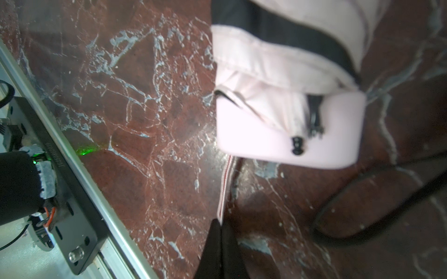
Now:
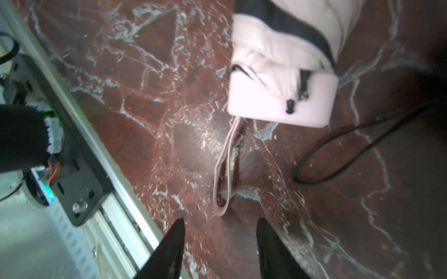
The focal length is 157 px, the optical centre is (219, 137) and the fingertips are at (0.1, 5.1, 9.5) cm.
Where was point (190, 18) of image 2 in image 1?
[169, 40]
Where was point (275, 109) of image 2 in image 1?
[277, 147]
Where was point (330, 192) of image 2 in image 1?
[365, 247]
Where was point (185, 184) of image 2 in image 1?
[182, 229]
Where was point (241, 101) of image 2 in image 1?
[231, 135]
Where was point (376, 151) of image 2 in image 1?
[432, 195]
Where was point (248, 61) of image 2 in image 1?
[233, 84]
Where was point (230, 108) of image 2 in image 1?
[220, 144]
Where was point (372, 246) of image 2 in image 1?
out of view
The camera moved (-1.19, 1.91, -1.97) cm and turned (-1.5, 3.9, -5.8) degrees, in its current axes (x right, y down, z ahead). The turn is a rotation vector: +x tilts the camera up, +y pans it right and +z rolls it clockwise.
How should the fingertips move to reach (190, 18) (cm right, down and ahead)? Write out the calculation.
Same point in image 1: (169, 40)
Lens distortion: small
With the camera's turn undone = (169, 40) rotated by (1.5, -3.9, 5.8) degrees = (167, 27)
Parallax in x = 167 - 190 = -23 px
Pixels from centre = 167 - 219 = -52 px
Depth = (focal length * move right - pixels from centre * move ahead) / parallax = (157 * (-1.19) - (-52) * (-1.97)) / (-23) = (-186.83 - 102.44) / (-23) = -289.27 / (-23) = 12.6 cm
Right of the camera ≈ -2.3 cm
Down from the camera ≈ -8.9 cm
Offset = (right, down, depth) - fingertips = (-2.3, -8.9, 12.6) - (0.1, 5.1, 9.5) = (-2.4, -14.0, 3.1) cm
Between the fingers? no
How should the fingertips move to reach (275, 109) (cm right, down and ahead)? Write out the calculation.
Same point in image 1: (277, 147)
Lens distortion: small
With the camera's turn undone = (277, 147) rotated by (1.5, -3.9, 5.8) degrees = (264, 148)
Parallax in y = 148 - 109 = 39 px
Pixels from centre = 148 - 137 = 11 px
Depth = (focal length * move down - pixels from centre * move ahead) / parallax = (157 * 1.91 - 11 * (-1.97)) / 39 = (299.87 - (-21.67)) / 39 = 321.54 / 39 = 8.2 cm
Right of the camera = (x - centre x) * depth / focal length = (275 - 219) * 8.2 / 157 = 2.9 cm
Down from the camera = (y - centre y) * depth / focal length = (109 - 137) * 8.2 / 157 = -1.5 cm
Offset = (right, down, depth) - fingertips = (2.9, -1.5, 8.2) - (0.1, 5.1, 9.5) = (2.8, -6.6, -1.3) cm
Between the fingers? no
